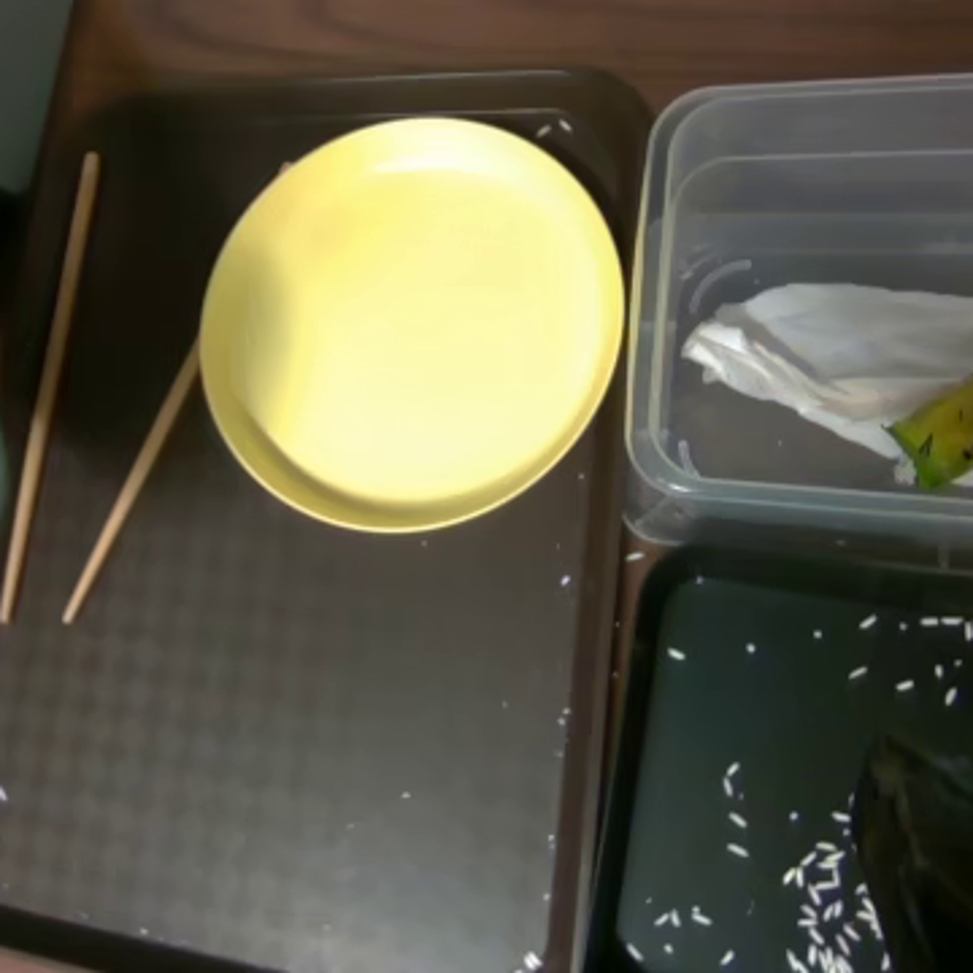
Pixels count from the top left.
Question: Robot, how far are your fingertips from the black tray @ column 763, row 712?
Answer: 0.275 metres.

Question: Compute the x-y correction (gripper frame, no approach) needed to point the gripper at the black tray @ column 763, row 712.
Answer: 0.132 metres to the right and 0.144 metres down.

